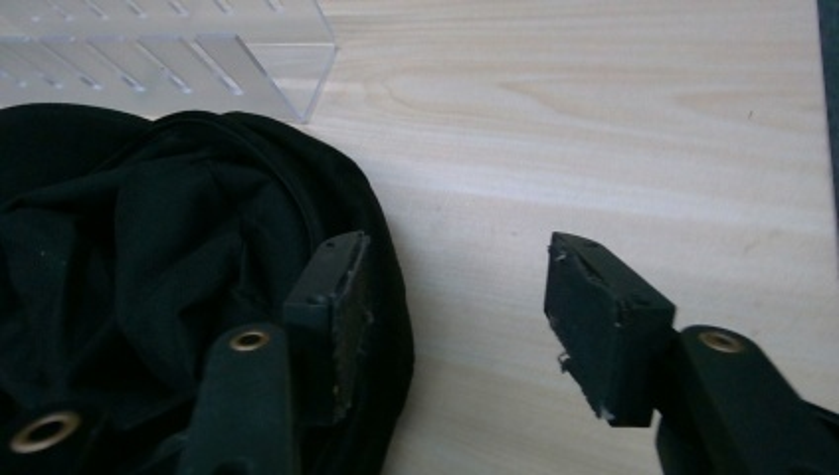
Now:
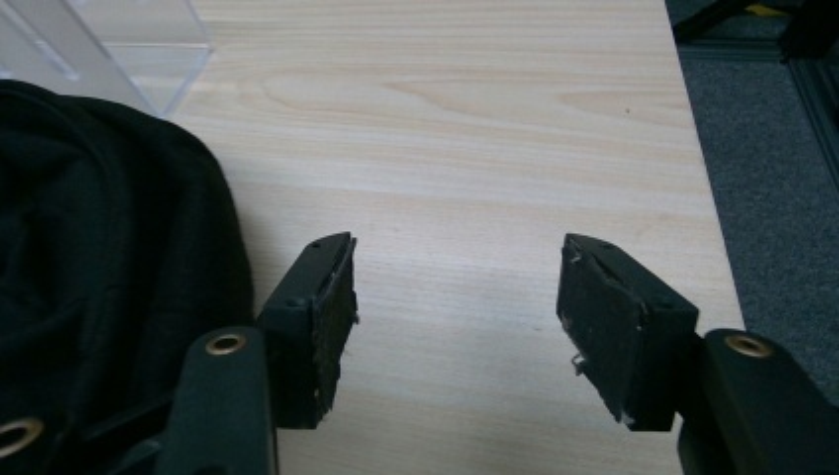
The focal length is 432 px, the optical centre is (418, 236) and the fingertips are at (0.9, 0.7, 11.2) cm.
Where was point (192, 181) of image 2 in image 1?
[359, 208]
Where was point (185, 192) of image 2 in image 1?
[354, 218]
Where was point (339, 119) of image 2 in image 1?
[458, 122]
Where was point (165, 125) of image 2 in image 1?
[326, 150]
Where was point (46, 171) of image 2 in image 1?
[248, 192]
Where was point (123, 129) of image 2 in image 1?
[298, 157]
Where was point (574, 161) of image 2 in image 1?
[687, 170]
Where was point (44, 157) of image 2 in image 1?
[246, 182]
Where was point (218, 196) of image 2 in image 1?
[374, 211]
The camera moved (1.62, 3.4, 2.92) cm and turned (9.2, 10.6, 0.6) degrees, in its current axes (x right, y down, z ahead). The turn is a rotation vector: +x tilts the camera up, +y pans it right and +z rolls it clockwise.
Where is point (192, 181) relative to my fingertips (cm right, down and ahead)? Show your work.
Match in image 1: (359, 208)
Lens distortion: small
Corrected for the turn = (359, 208) rotated by (-9.2, -10.6, -0.6) degrees = (274, 279)
Shift in y = 279 - 181 = 98 px
Pixels from centre = 279 - 236 = 43 px
Depth = (focal length · move down - pixels from centre · move ahead) / shift = (432 · 3.4 - 43 · 2.92) / 98 = (1468.8 - 125.56) / 98 = 1343.24 / 98 = 13.7 cm
Right of the camera = (x - centre x) · depth / focal length = (192 - 418) · 13.7 / 432 = -7.2 cm
Down from the camera = (y - centre y) · depth / focal length = (181 - 236) · 13.7 / 432 = -1.7 cm
From the fingertips = (right, down, depth) - fingertips = (-7.2, -1.7, 13.7) - (0.9, 0.7, 11.2) = (-8.1, -2.4, 2.5) cm
Is that point where the fingertips would close? no
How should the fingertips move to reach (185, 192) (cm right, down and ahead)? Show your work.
Match in image 1: (354, 218)
Lens distortion: small
Corrected for the turn = (354, 218) rotated by (-9.2, -10.6, -0.6) degrees = (268, 290)
Shift in y = 290 - 192 = 98 px
Pixels from centre = 290 - 236 = 54 px
Depth = (focal length · move down - pixels from centre · move ahead) / shift = (432 · 3.4 - 54 · 2.92) / 98 = (1468.8 - 157.68) / 98 = 1311.12 / 98 = 13.4 cm
Right of the camera = (x - centre x) · depth / focal length = (185 - 418) · 13.4 / 432 = -7.2 cm
Down from the camera = (y - centre y) · depth / focal length = (192 - 236) · 13.4 / 432 = -1.4 cm
From the fingertips = (right, down, depth) - fingertips = (-7.2, -1.4, 13.4) - (0.9, 0.7, 11.2) = (-8.1, -2.1, 2.2) cm
Is that point where the fingertips would close? no
